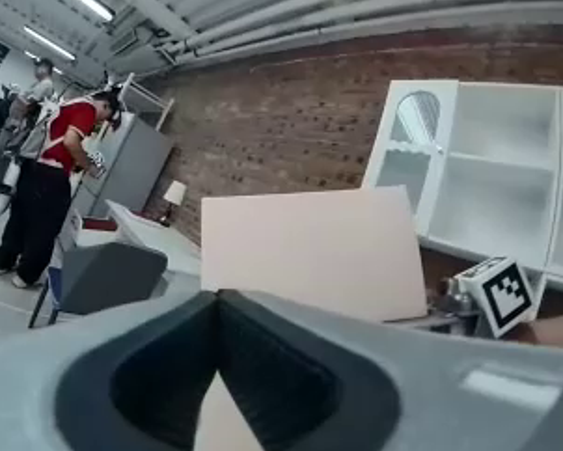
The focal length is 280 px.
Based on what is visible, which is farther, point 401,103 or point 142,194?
point 142,194

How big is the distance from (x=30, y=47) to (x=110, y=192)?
422.5cm

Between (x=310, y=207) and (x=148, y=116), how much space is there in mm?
3648

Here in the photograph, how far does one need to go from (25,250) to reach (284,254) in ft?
6.143

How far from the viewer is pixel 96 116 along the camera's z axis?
1.395 metres

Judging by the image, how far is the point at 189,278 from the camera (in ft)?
4.444

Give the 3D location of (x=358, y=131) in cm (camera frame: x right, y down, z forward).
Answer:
(47.0, -53.4, 160.0)

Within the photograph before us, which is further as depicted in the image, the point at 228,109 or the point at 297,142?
the point at 228,109

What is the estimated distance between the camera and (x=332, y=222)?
1.043 ft

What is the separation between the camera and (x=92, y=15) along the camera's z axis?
2.800m

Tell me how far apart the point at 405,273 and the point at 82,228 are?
6.379 feet

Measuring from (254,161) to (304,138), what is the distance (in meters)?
0.423

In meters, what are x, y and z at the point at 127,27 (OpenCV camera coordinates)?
(-2.156, -2.826, 2.948)

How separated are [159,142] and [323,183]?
1.774 m

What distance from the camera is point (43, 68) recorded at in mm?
1809

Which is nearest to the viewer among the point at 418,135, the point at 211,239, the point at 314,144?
the point at 211,239

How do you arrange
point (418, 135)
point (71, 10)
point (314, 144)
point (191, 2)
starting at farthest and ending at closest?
point (71, 10) → point (191, 2) → point (314, 144) → point (418, 135)

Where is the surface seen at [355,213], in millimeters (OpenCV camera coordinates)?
(83, -12, 324)

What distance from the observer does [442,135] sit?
39.81 inches

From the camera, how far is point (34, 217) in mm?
1300

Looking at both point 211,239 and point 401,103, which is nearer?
point 211,239

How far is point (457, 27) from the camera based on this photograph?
4.354 feet

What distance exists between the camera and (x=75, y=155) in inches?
52.58
